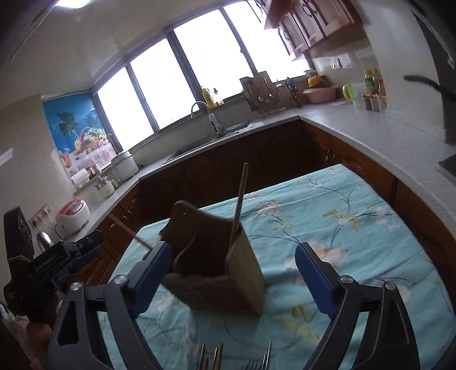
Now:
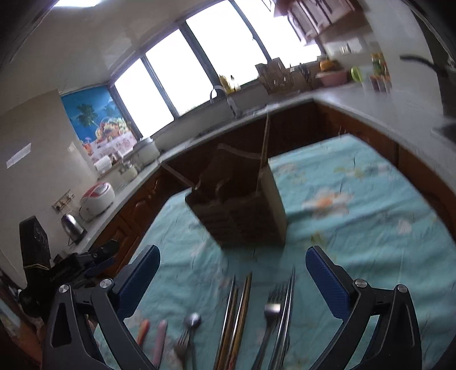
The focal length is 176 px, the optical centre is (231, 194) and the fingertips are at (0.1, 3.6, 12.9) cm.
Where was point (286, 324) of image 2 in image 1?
out of view
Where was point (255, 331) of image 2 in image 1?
out of view
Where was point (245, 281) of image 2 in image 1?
[216, 351]
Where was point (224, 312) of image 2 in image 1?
out of view
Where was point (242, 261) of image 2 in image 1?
[212, 329]
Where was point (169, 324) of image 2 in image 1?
out of view
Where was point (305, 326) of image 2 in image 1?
out of view
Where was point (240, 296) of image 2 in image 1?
[210, 367]
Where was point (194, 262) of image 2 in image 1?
[161, 319]
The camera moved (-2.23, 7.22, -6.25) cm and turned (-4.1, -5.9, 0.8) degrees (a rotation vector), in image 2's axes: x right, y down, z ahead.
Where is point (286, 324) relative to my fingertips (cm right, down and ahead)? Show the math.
Same point in image 1: out of view, so can't triangulate
Depth ~ 16.5 cm
Right of the camera ~ 6.8 cm
Down from the camera ~ 16.0 cm
Offset = (right, down, depth) - fingertips = (6.8, 16.0, 16.5) - (0.1, 3.6, 12.9) = (6.7, 12.4, 3.6) cm
If I closed now, would that point be between the fingertips? no
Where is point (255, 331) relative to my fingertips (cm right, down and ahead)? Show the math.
Same point in image 1: out of view, so can't triangulate
Depth ~ 17.4 cm
Right of the camera ~ 3.1 cm
Down from the camera ~ 17.7 cm
Offset = (right, down, depth) - fingertips = (3.1, 17.7, 17.4) - (0.1, 3.6, 12.9) = (3.0, 14.1, 4.5) cm
If I closed now, would that point be between the fingertips? no
